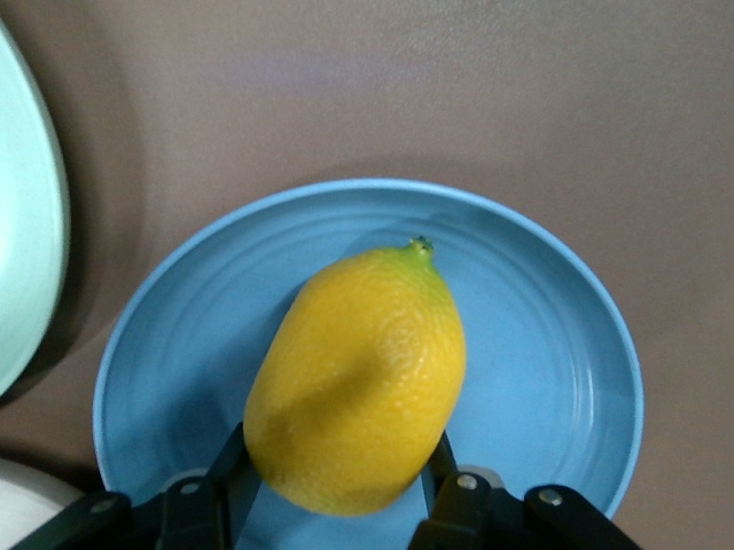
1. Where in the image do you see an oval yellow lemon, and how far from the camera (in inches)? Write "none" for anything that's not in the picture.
(358, 379), 4.7 inches
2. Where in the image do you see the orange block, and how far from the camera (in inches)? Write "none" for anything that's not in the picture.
none
